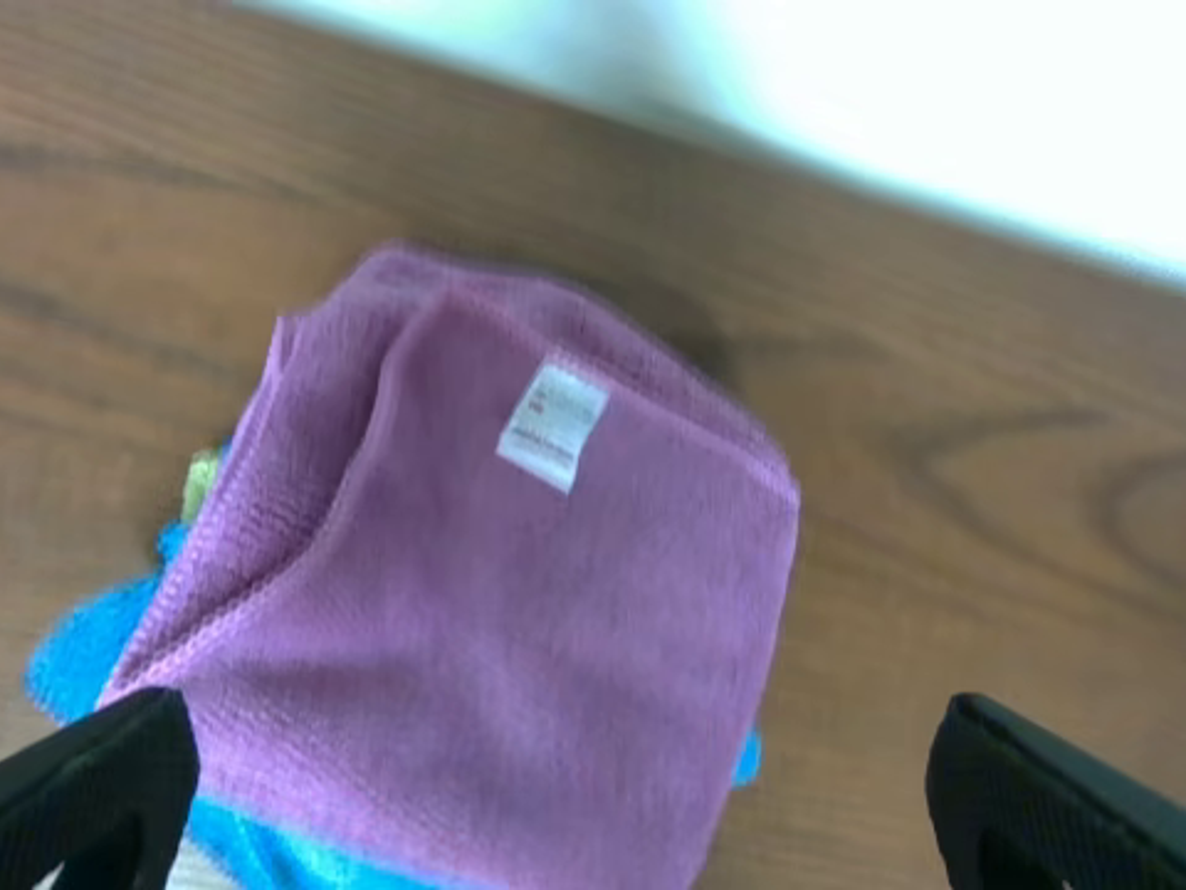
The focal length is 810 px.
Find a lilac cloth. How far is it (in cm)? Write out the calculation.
Position in the image: (463, 646)
Opposite edges: (218, 482), (764, 680)
Apparent span = sqrt((764 - 218)**2 + (680 - 482)**2) = 581 px
Actual span ~ 14.3 cm
Depth = focal length * actual span / apparent span = 810 * 14.3 / 581 = 19.9 cm
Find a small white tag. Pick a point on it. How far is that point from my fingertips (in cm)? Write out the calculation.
Where the fingertips would meet: at (546, 730), depth ~ 9.5 cm
Small white tag: at (557, 416), depth ~ 20.2 cm
Ahead = object depth - fingertip depth = 20.2 - 9.5 = 10.7 cm
Right of the fingertips ~ 0.2 cm
Down from the fingertips ~ -4.1 cm
Straight-line distance = sqrt(ahead**2 + right**2 + down**2) = sqrt(10.7**2 + 0.2**2 + (-4.1)**2) = 11.5 cm
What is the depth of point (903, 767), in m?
0.294
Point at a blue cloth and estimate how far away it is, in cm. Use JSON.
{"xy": [72, 666], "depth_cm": 17.6}
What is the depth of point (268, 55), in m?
0.283
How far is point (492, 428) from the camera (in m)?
0.198
